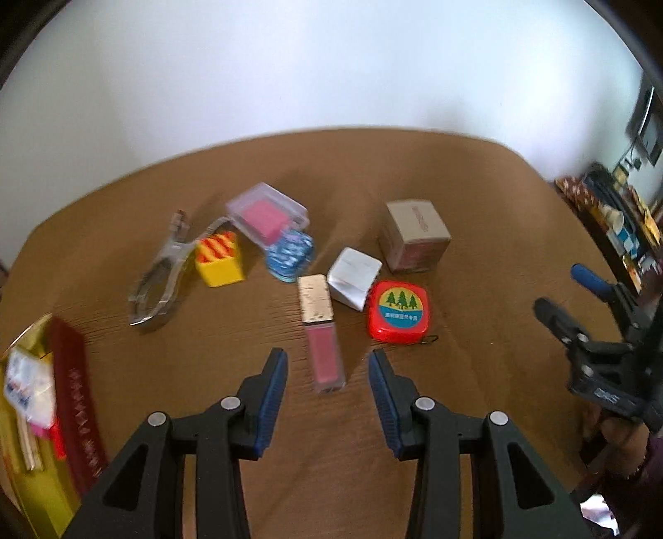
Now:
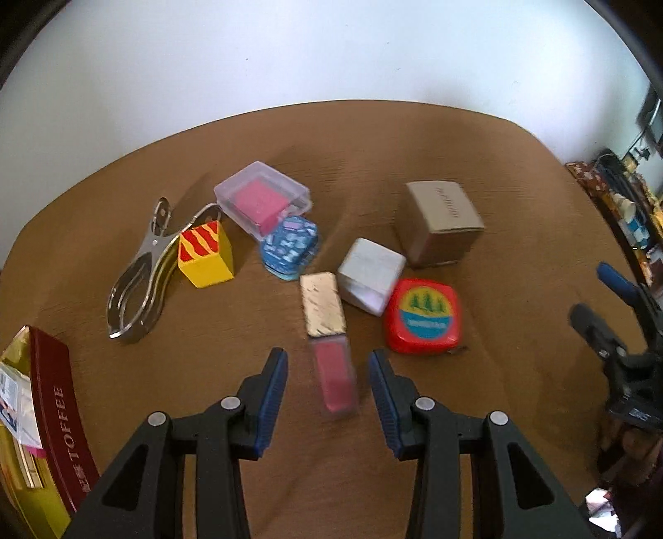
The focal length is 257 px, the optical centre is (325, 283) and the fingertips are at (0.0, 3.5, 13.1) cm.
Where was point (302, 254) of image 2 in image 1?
[300, 260]
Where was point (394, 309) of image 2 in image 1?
[374, 304]
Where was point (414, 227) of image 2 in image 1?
[391, 238]
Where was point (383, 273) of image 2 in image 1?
[365, 275]
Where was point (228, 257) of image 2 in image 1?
[239, 262]
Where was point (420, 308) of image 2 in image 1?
[396, 304]
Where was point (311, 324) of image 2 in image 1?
[305, 314]
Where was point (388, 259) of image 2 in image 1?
[369, 264]
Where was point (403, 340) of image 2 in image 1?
[381, 329]
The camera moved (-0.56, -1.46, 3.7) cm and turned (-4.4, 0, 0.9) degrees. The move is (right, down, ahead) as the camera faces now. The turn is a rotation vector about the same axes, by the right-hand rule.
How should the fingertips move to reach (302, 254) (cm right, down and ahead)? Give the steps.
Same point in image 1: (300, 260)
Lens distortion: too large to triangulate
Depth by eye ≈ 16.8 cm
Right of the camera = (x - centre x) * depth / focal length = (302 - 325) * 16.8 / 257 = -1.5 cm
Down from the camera = (y - centre y) * depth / focal length = (254 - 283) * 16.8 / 257 = -1.9 cm
From the fingertips = (right, down, depth) - fingertips = (-1.5, -1.9, 16.8) - (0.0, 3.5, 13.1) = (-1.5, -5.4, 3.7) cm
Between the fingers? no
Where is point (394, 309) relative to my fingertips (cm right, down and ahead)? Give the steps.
Same point in image 1: (374, 304)
Lens distortion: small
With the camera's turn undone = (374, 304) rotated by (4.4, 0, -0.9) degrees = (374, 283)
Shift in y = 283 - 309 = -26 px
Pixels from centre = 283 - 283 = 0 px
Depth = (focal length * move down - pixels from centre * move ahead) / shift = (257 * (-1.46) - 0 * 3.7) / (-26) = (-375.22 - 0) / (-26) = -375.22 / (-26) = 14.4 cm
Right of the camera = (x - centre x) * depth / focal length = (394 - 325) * 14.4 / 257 = 3.9 cm
Down from the camera = (y - centre y) * depth / focal length = (309 - 283) * 14.4 / 257 = 1.5 cm
From the fingertips = (right, down, depth) - fingertips = (3.9, 1.5, 14.4) - (0.0, 3.5, 13.1) = (3.9, -2.0, 1.3) cm
Between the fingers? no
